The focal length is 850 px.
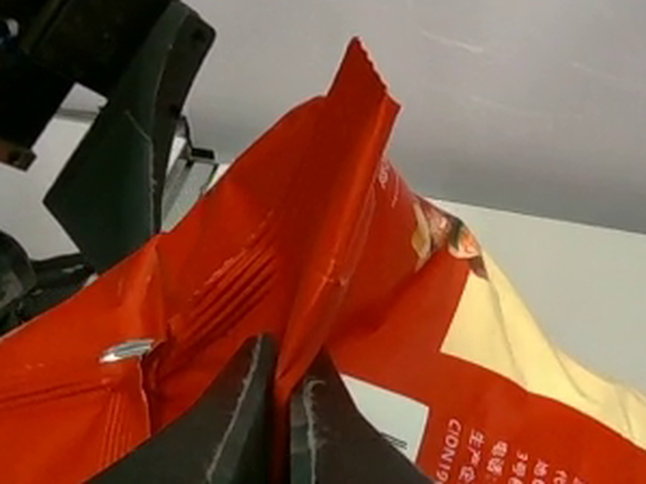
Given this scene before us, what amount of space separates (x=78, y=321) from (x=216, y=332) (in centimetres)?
4.0

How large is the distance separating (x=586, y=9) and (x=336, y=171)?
604mm

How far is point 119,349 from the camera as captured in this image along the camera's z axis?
0.567ft

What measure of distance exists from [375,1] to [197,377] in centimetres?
61.4

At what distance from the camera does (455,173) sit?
84.3 cm

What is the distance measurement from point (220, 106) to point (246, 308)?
0.716m

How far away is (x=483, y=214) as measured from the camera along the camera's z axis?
801 millimetres

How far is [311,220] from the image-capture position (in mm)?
151

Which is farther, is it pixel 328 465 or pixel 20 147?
pixel 20 147

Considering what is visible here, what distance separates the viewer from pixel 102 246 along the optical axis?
1.067ft

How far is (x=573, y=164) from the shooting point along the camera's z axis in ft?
2.618

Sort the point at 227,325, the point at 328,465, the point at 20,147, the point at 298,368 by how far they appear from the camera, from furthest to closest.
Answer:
the point at 20,147 > the point at 227,325 > the point at 298,368 > the point at 328,465

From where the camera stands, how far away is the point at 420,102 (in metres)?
0.791

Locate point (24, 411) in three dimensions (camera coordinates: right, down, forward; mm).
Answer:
(-63, 36, 176)

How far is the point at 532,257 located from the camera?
0.761 m

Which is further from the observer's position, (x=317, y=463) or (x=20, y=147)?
(x=20, y=147)

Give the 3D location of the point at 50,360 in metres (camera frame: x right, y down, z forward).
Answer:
(-0.059, 0.026, 0.180)

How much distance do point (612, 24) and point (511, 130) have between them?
0.138 metres

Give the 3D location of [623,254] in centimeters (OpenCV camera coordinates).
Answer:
(27.2, 1.2, 76.2)

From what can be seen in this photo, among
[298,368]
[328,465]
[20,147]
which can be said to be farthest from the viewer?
[20,147]

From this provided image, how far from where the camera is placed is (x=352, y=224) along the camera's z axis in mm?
142

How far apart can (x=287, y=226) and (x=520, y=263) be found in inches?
24.69
